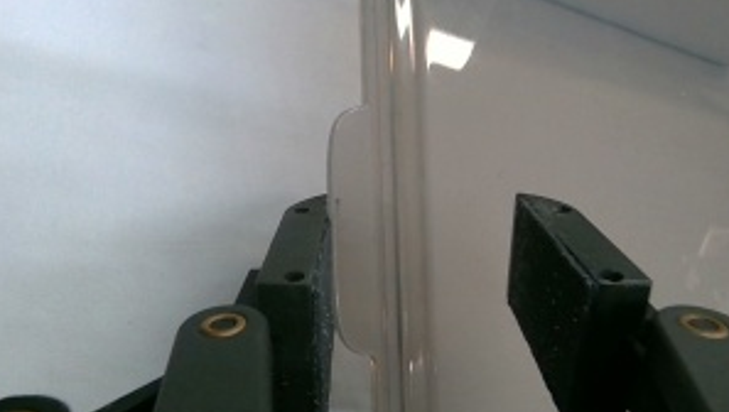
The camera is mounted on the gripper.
distance camera the spot at pixel (55, 165)
Answer in cm. Round it.
approx. 9 centimeters

Depth order question: does the spot at pixel (470, 47) come after the spot at pixel (131, 381) going away from the camera?
yep

Estimate how far from the lens the spot at pixel (119, 194) is. Answer in cm. Round it.
approx. 10 centimeters

In terms of distance to the camera, which is greater: the spot at pixel (703, 334) or the spot at pixel (234, 221)?
the spot at pixel (234, 221)

Is the spot at pixel (155, 310) nearer than 5 centimeters to the camera or not?
nope

